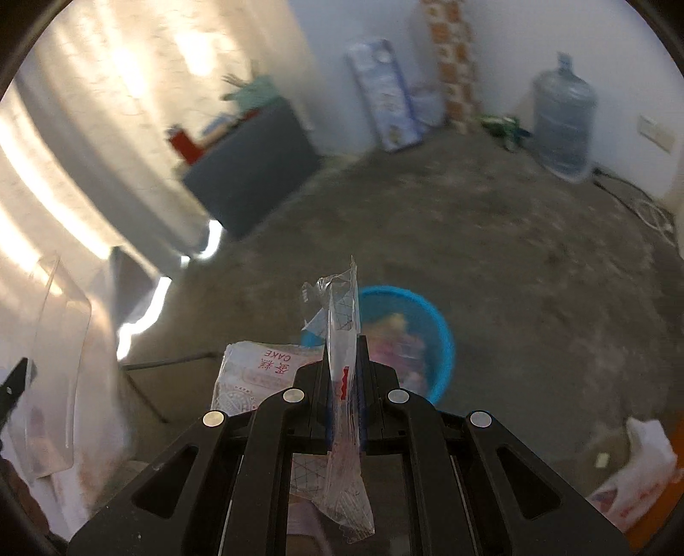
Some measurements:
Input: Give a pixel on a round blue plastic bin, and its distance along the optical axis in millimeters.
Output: (440,342), 385 mm
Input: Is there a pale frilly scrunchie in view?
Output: no
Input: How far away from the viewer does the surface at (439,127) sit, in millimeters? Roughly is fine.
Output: 1055
